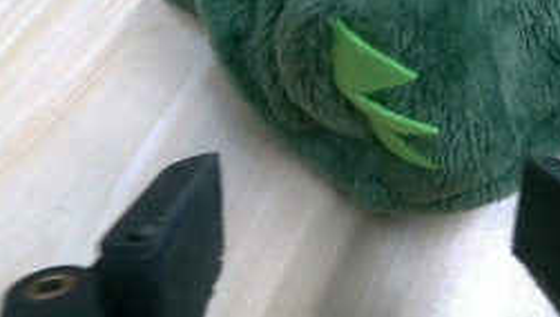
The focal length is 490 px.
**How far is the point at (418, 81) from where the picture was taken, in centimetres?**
11.5cm

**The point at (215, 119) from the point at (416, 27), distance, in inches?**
3.1in

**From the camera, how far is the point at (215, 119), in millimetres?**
165mm

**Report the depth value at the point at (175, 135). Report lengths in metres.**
0.163m

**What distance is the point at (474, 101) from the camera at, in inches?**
4.5in

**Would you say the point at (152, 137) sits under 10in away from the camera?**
yes

